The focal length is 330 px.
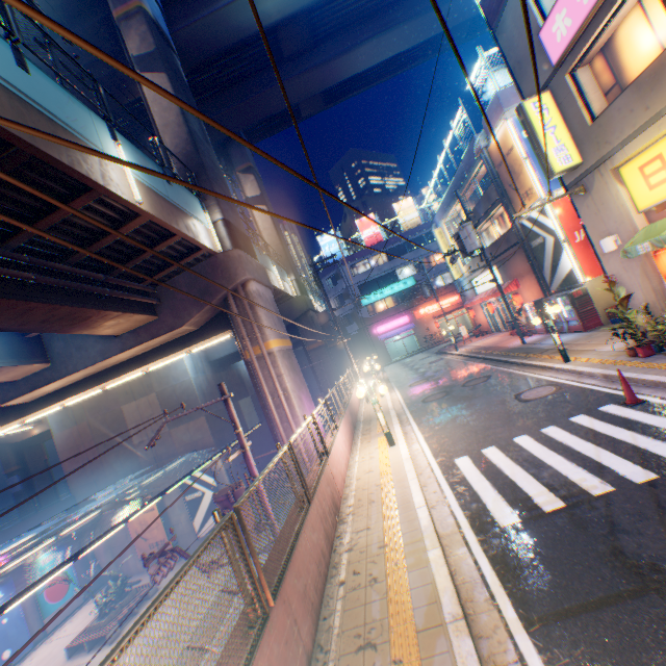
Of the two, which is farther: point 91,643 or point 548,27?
point 91,643

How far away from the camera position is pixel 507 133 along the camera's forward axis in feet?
55.6

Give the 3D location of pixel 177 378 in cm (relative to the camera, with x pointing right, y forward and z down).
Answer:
(-1165, 2494, 339)

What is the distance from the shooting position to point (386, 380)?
29.4 meters

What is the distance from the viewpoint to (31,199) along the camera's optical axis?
7.91 m

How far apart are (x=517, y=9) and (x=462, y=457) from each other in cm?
1329

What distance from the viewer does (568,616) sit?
12.1 feet

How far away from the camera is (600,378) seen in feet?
33.1

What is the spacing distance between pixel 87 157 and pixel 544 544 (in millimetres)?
11832

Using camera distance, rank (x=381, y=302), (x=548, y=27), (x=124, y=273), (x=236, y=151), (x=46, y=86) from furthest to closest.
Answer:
(x=381, y=302) → (x=236, y=151) → (x=124, y=273) → (x=548, y=27) → (x=46, y=86)

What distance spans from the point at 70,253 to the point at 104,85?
17.7 m

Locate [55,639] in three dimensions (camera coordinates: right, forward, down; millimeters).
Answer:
(-16656, 20000, 18406)

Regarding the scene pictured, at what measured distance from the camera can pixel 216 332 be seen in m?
15.4

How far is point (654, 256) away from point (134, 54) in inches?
853

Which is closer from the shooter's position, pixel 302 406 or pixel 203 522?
pixel 302 406

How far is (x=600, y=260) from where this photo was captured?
35.6 ft

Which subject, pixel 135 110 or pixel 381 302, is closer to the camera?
pixel 135 110

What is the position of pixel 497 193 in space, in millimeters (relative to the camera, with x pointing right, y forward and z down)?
(9798, 19781, -8314)

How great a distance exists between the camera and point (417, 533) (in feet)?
19.2

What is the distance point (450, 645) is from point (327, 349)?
25905 millimetres

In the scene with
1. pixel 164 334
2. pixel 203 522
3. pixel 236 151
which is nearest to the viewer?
pixel 164 334

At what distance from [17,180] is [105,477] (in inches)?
1200

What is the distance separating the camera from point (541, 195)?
1644cm
